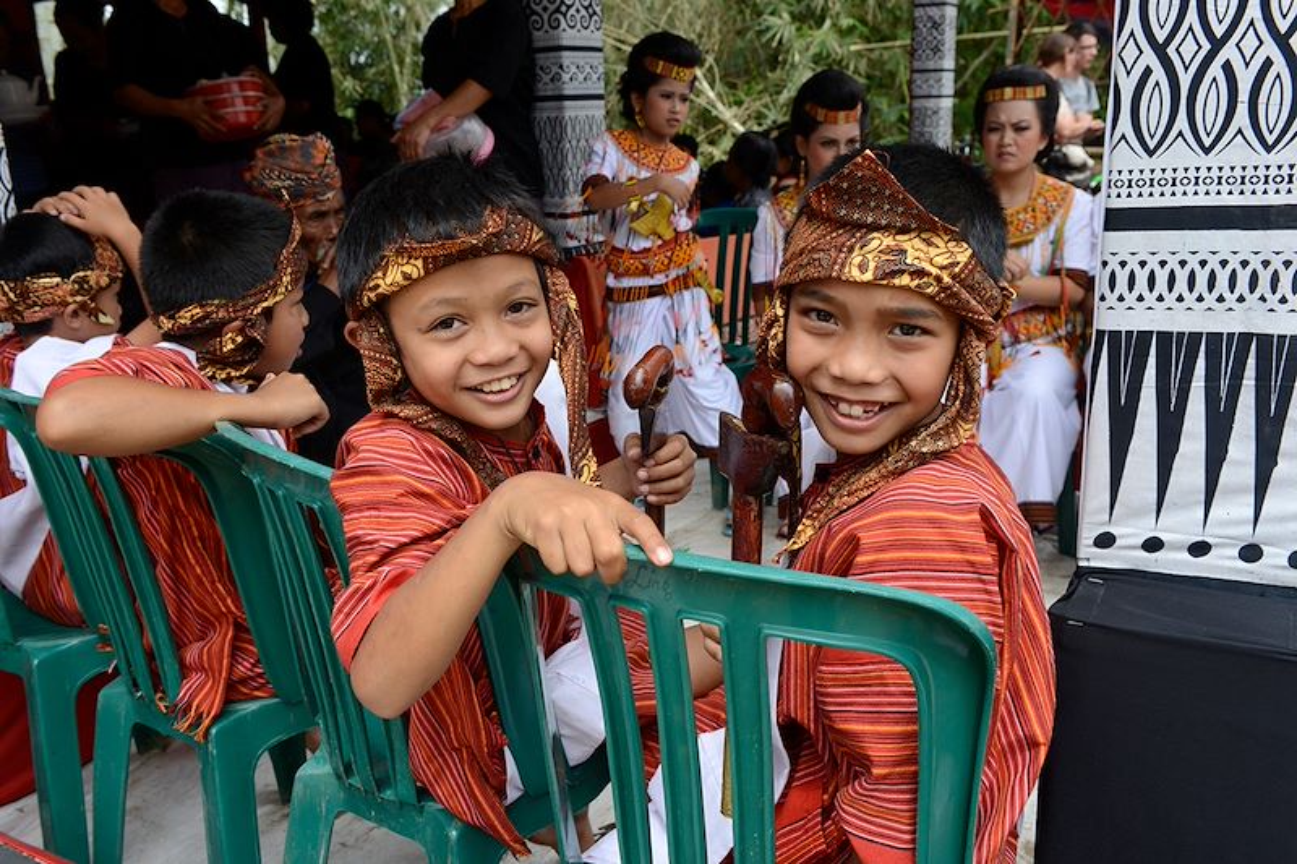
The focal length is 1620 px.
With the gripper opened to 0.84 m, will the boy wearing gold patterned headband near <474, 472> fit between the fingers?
Yep
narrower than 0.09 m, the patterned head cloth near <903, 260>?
Nope
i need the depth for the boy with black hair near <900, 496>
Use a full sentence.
The boy with black hair near <900, 496> is at a depth of 1.41 m.
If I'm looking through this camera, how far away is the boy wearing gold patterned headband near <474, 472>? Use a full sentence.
The distance between the lens and the boy wearing gold patterned headband near <474, 472> is 1.55 m.
